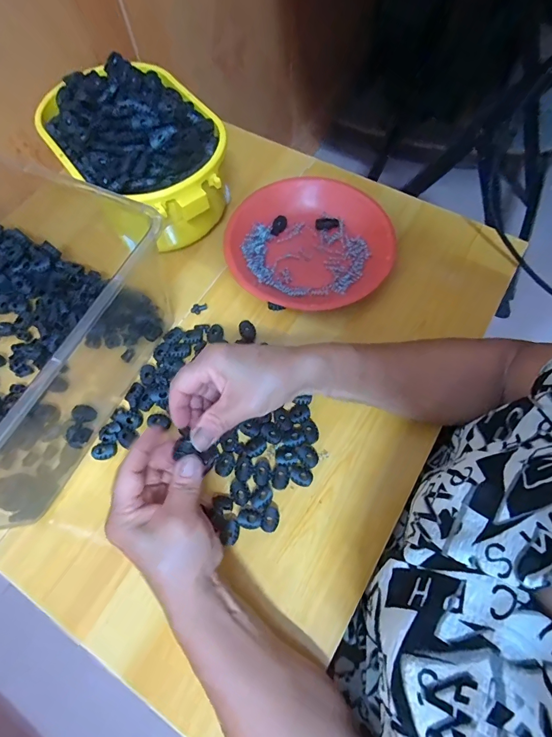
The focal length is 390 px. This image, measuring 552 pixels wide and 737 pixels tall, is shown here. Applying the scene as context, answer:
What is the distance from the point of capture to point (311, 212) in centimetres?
50.1

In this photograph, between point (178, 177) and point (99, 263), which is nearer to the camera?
point (178, 177)

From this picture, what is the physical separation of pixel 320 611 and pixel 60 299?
419mm

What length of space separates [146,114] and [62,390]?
0.995 feet

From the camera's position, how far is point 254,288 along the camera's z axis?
0.452 m

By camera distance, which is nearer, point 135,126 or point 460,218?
point 135,126

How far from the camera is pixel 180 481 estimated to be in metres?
0.298

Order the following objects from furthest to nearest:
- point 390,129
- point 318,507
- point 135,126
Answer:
point 390,129 → point 135,126 → point 318,507

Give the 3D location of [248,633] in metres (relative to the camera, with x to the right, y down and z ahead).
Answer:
(-0.020, 0.191, 0.285)

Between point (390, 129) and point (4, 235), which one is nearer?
point (4, 235)

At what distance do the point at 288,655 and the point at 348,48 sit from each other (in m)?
1.306

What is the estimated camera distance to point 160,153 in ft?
1.318

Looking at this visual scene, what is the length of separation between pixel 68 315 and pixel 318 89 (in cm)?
119.8

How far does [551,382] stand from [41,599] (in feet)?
1.442

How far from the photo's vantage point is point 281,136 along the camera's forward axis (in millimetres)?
1282

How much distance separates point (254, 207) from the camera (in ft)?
1.569

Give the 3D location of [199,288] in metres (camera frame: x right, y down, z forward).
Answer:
(-0.096, -0.101, 0.499)

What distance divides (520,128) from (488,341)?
1.100m

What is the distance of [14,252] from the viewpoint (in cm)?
45.4

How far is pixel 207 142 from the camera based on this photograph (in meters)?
0.429

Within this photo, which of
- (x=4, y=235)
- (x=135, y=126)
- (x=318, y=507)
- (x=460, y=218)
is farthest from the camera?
(x=460, y=218)

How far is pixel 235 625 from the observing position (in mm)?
284

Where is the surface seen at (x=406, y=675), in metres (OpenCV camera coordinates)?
(0.072, 0.169, 0.217)
